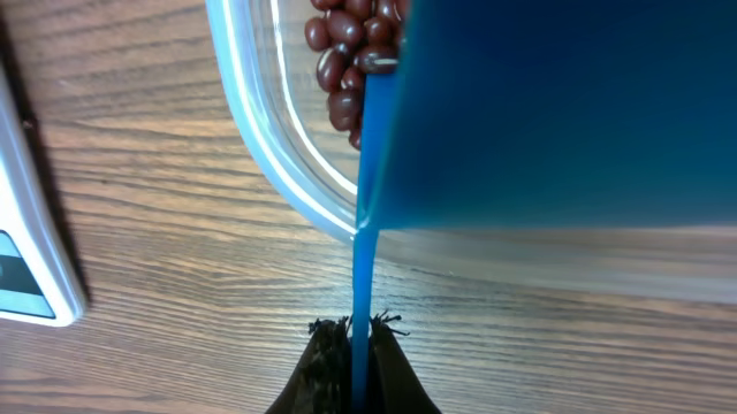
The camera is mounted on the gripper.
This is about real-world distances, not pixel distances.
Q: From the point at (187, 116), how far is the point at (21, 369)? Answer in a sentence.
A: They're about 22.8 cm apart.
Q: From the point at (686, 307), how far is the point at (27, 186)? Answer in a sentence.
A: They're about 27.9 cm apart.
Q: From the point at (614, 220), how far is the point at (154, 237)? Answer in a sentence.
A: They're about 19.7 cm apart.
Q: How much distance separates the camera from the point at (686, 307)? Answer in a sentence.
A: The depth is 13.6 cm.
